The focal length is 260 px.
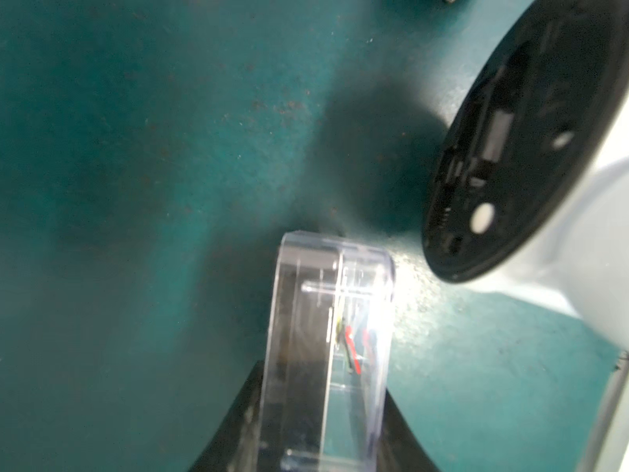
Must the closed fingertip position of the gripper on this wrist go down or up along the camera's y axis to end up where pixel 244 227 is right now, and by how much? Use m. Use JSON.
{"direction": "up", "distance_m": 0.052}

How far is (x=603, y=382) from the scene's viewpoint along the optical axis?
0.141m

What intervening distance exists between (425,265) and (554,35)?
9.0cm

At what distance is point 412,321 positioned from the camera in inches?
5.15

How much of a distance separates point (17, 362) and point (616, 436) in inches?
11.73

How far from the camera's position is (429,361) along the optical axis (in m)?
0.133

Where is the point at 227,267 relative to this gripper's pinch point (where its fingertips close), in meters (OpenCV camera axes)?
(-0.041, -0.034, 0.026)

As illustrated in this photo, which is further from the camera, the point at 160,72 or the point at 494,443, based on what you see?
the point at 494,443

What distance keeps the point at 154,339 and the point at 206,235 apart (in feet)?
0.165

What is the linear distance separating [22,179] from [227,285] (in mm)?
98

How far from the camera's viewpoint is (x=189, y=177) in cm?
12.0

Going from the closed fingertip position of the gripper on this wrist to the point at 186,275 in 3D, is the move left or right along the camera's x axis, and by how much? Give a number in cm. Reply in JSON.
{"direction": "left", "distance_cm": 5.9}

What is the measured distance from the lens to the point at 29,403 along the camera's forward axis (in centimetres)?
11.9

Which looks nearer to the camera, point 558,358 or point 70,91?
point 70,91

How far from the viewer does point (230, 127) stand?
12.0 centimetres

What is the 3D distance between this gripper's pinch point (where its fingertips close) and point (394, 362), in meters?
0.053

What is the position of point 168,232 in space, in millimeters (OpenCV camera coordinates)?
(-66, -2, 120)

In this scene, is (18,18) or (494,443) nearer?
(18,18)

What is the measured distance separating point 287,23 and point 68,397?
0.614 feet

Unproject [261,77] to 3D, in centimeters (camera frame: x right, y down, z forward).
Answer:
(-2.4, -6.8, 12.0)

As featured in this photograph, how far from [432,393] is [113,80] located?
0.203 m

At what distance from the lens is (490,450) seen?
137 mm

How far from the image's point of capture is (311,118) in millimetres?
123

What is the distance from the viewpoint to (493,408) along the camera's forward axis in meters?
0.136

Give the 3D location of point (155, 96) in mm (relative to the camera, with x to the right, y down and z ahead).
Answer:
(-71, -59, 117)
